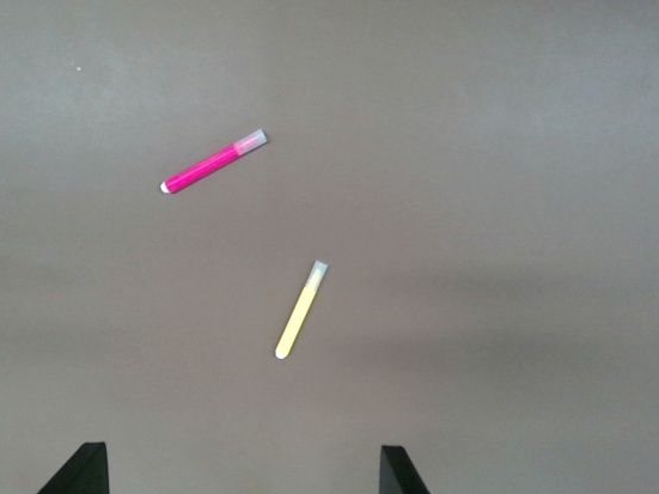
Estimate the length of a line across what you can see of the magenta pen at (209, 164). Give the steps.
Physical span ≈ 13.6 cm
Edges: (161, 191), (264, 135)
Span in the image = √((264 - 161)² + (191 - 135)²) = 117 px
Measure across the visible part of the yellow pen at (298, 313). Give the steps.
Physical span ≈ 13.3 cm
Edges: (278, 358), (322, 262)
Span in the image = √((322 - 278)² + (358 - 262)²) = 106 px
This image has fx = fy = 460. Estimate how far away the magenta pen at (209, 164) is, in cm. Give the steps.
Distance = focal length · physical span / span in the image = 460 · 13.6 / 117 = 53.5 cm
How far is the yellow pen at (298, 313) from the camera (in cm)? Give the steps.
Distance = focal length · physical span / span in the image = 460 · 13.3 / 106 = 57.7 cm
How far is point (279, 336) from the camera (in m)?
0.586
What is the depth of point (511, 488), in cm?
63.1
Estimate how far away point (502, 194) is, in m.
0.530
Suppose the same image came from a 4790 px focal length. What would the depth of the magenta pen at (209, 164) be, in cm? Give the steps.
Distance = focal length · physical span / span in the image = 4790 · 13.6 / 117 = 556.8 cm
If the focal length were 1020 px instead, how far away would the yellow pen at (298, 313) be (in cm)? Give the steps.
Distance = focal length · physical span / span in the image = 1020 · 13.3 / 106 = 128.0 cm
